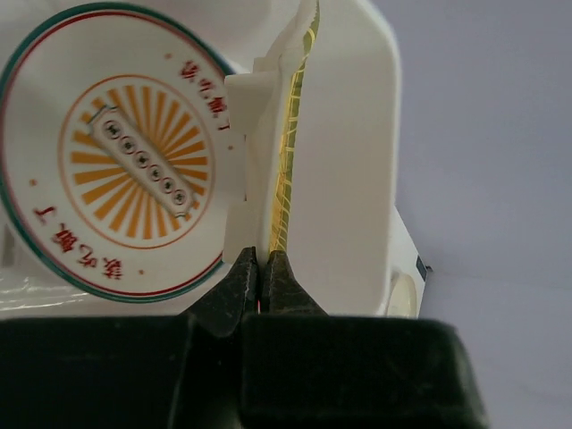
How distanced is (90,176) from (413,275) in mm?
854

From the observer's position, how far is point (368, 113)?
0.346 meters

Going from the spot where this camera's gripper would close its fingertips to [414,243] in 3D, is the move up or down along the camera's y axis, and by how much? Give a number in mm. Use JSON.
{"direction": "down", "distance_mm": 54}

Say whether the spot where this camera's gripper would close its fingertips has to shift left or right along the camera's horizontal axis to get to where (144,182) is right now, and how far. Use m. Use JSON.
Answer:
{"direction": "left", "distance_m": 0.097}

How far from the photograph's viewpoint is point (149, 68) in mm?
260

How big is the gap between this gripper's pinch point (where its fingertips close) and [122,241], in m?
0.146

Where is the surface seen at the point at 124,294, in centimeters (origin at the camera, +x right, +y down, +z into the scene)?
(-10.9, 5.4, 24.5)

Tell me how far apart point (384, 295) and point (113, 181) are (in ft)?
0.823

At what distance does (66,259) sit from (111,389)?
0.735ft

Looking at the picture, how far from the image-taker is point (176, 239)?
28.1cm

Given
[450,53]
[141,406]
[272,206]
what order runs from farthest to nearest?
[450,53], [272,206], [141,406]

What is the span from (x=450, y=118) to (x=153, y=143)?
51.1cm

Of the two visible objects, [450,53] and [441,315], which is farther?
[441,315]

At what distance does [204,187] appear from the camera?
305mm

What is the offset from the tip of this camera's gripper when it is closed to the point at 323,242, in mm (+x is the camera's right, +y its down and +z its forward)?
(52, 9, 217)

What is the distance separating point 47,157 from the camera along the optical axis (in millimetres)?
213

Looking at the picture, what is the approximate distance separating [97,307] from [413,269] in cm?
81.6

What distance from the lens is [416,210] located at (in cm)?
83.9

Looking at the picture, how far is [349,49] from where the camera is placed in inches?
13.05

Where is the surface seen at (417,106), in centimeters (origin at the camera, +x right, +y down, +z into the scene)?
(23.5, -18.9, 59.2)

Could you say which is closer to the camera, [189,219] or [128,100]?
[128,100]

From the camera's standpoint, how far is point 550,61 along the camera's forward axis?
453mm

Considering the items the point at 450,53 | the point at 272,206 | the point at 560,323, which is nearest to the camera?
the point at 272,206

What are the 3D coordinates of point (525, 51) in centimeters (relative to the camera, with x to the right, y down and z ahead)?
(32.1, -21.8, 45.4)

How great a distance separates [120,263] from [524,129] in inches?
23.96

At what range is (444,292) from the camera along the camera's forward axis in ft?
3.332

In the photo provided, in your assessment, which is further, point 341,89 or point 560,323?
point 560,323
